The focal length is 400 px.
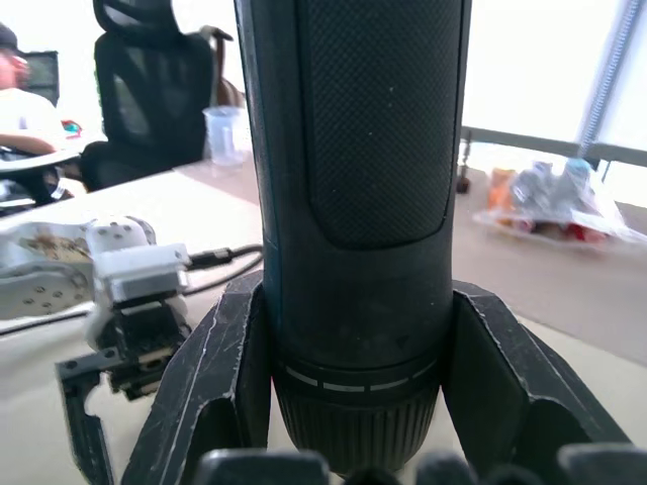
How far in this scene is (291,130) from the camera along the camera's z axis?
6.1 centimetres

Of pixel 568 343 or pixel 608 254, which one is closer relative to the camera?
pixel 568 343

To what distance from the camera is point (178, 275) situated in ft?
0.796

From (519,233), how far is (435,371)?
0.468 metres

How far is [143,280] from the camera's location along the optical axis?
8.99 inches

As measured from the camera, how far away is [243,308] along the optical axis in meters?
0.075

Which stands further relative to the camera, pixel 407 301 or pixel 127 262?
pixel 127 262

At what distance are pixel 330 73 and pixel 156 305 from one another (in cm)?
21.8

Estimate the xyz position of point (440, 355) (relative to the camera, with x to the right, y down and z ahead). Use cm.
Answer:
(2.3, 2.3, 7.9)

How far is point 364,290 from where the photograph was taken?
6.8 cm

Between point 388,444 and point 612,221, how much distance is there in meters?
0.503

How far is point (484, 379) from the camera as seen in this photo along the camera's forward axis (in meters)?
0.067

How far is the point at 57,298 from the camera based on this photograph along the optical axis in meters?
0.279

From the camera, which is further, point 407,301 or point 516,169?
point 516,169

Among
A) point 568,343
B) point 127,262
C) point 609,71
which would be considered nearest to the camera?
point 127,262

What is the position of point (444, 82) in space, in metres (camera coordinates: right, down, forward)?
(0.019, -0.024, 0.061)

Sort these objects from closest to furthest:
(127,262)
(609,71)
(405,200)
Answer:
(405,200) → (127,262) → (609,71)

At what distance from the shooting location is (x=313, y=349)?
0.073 m

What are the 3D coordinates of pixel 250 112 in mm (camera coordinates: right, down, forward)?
(-12, -21, 66)

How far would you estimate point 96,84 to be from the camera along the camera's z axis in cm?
115.6

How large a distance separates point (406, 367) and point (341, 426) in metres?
0.018
